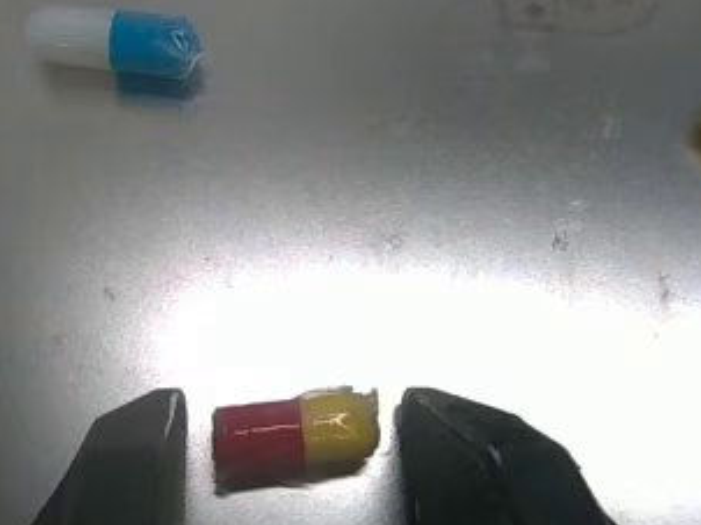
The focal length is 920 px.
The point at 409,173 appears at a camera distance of one hundred twenty-one millimetres.
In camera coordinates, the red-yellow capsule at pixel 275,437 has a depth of one hundred millimetres.
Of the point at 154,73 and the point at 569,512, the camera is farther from the point at 154,73.
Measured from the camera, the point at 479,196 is one hundred twenty millimetres away.
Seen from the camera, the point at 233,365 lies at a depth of one hundred eight millimetres.
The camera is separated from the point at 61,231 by one hundred twelve millimetres.
